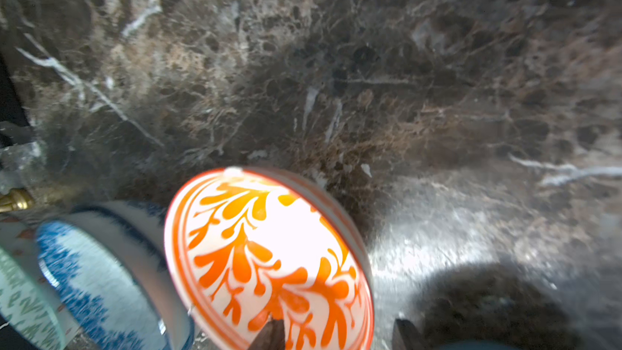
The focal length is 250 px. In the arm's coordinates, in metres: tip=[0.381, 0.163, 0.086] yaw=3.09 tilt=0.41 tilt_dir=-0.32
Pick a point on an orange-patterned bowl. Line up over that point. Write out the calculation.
Orange-patterned bowl: at (265, 251)
Spot straight below the gripper: (380, 236)
Gap right in the picture: about -0.072 m
Gap up in the picture: about -0.017 m
Picture right, in the arm's axes = (cos(yaw), sin(yaw)) = (cos(3.09), sin(3.09)) = (-0.999, 0.052)
Picture up, in the arm's axes = (-sin(yaw), cos(yaw)) = (-0.052, -0.999)
Move = gap right * picture right + gap up * picture up = -0.072 * (-0.999, 0.052) + (-0.017) * (-0.052, -0.999) = (0.073, 0.013) m
Goal = tip + move = (0.381, 0.163) + (0.073, 0.013) = (0.454, 0.176) m
Distance to move = sqrt(0.073^2 + 0.013^2) = 0.074 m
Lined up to begin with (within 0.02 m)? 0.074 >= 0.02, so no
